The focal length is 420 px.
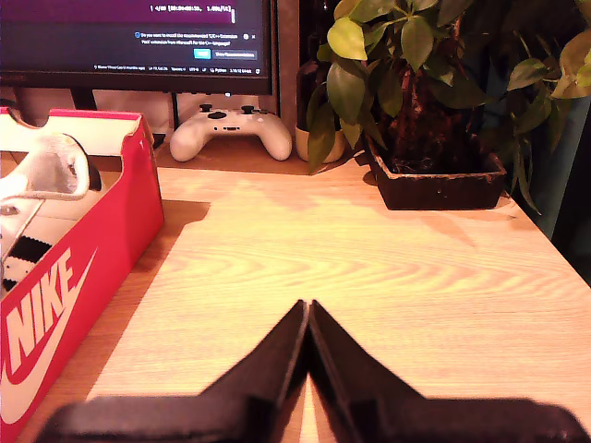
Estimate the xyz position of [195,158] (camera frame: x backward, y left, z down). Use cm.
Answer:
(-57.0, 14.3, -8.6)

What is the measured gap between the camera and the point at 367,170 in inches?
21.09

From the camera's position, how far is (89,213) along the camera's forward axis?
0.948 ft

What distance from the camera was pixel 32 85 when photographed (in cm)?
45.3

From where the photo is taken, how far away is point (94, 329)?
0.990ft

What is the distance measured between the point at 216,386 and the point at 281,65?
1.665ft

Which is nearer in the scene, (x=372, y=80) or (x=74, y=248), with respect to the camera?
(x=74, y=248)

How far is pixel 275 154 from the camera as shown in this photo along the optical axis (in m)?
0.558

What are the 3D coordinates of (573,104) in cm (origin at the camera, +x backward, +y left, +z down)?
(-50.7, -32.8, -14.1)

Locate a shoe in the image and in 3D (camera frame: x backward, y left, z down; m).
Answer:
(37, 176), at (-0.332, 0.207, -0.035)

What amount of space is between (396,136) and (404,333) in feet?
0.849

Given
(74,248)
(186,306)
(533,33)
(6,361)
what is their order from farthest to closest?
1. (533,33)
2. (186,306)
3. (74,248)
4. (6,361)

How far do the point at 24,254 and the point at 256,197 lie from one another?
254 mm

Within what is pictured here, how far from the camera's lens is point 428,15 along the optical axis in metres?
0.353

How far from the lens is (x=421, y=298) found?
0.329 m

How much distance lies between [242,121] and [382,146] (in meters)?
0.197

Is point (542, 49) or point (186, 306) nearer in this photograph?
point (186, 306)

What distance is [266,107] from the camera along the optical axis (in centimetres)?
57.5
